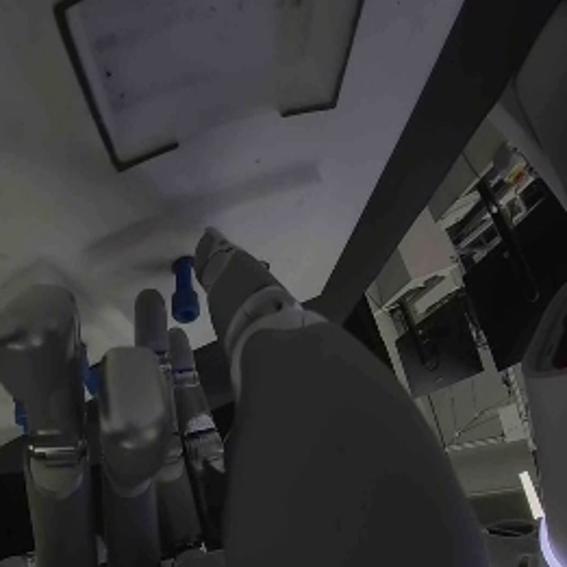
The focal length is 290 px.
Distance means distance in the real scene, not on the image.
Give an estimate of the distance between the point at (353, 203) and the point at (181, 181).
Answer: Approximately 11.0 cm.
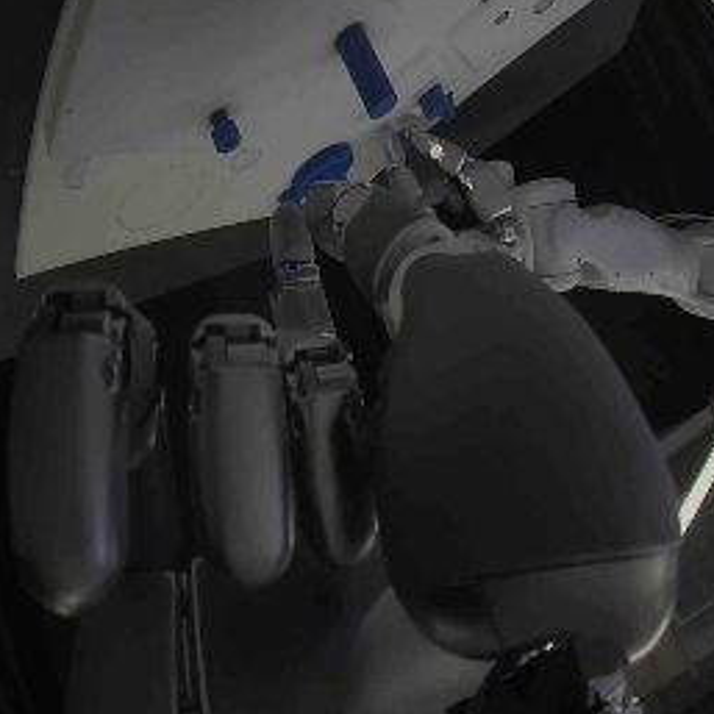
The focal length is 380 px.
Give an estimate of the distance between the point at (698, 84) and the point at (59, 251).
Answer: Approximately 159.8 cm.
